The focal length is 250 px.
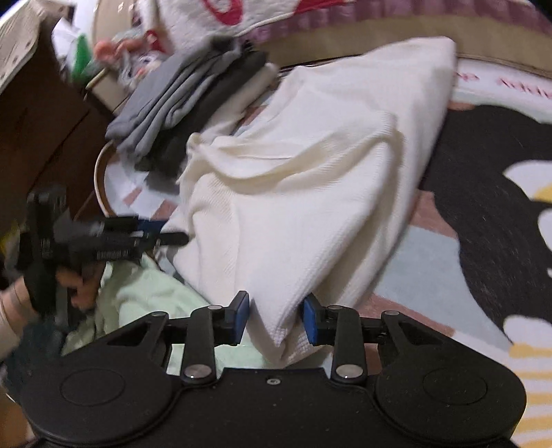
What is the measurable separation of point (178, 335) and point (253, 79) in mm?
519

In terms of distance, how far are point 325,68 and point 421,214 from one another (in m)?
0.287

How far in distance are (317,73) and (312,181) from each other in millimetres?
270

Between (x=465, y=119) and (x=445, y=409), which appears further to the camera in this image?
(x=465, y=119)

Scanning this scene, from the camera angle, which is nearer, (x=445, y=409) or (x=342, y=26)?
(x=445, y=409)

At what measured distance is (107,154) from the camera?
0.596 metres

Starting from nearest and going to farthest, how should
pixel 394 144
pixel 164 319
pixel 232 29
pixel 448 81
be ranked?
1. pixel 164 319
2. pixel 394 144
3. pixel 448 81
4. pixel 232 29

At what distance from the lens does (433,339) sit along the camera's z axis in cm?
6.7

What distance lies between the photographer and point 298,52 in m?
0.504

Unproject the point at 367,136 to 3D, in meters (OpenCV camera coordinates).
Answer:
(0.069, -0.075, 0.169)

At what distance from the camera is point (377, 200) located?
0.158 meters

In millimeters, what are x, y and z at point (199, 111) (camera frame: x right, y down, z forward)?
(-128, -223, 399)

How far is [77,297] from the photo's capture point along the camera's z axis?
219 mm

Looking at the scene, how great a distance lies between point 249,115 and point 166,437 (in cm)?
51.1

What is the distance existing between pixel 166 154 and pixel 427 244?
0.388m

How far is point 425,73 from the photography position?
211 millimetres

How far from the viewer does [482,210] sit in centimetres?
15.6

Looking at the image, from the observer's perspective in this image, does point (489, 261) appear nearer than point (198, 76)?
Yes

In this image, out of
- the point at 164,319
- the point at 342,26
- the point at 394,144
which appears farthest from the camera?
the point at 342,26

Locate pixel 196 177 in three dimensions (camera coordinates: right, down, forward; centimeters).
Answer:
(-8.2, -6.7, 26.7)

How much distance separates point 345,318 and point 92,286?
27.4 centimetres

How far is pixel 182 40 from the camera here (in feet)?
2.001

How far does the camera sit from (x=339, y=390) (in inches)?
2.03
